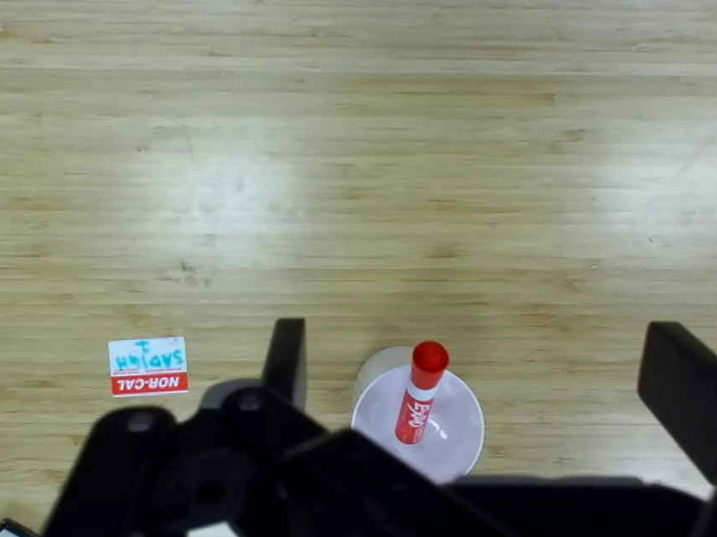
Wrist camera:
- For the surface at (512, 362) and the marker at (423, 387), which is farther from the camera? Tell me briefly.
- The more distant is the surface at (512, 362).
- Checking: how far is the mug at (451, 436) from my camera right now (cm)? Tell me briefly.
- It's 35.1 centimeters away.
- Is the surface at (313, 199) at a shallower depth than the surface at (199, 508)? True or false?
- False
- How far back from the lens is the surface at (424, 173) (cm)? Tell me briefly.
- It's about 41.9 centimeters away.
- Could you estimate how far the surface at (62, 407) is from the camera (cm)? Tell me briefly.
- That's 41.9 centimeters.
